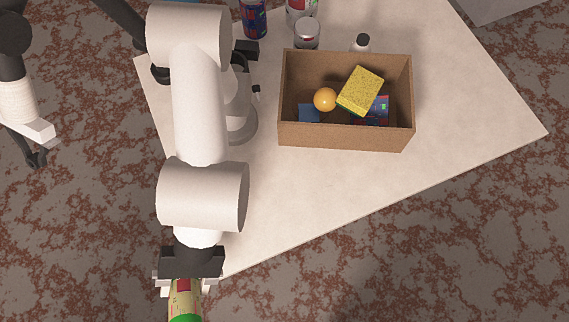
> the depth at the gear seen at (33, 161)?
~661 millimetres
> Distance of point (237, 129) from the lens?
~907 millimetres
> Quick one: depth of the ball seen at (325, 99)?
~855 millimetres
> Depth estimate for the block seen at (248, 49), please.
~984 millimetres
> the camera and the bottle seen at (184, 300) more than 1000 millimetres apart? Return a boolean.
false
> I'm wondering how far the ball seen at (325, 99) is from the block seen at (248, 49).
~273 millimetres
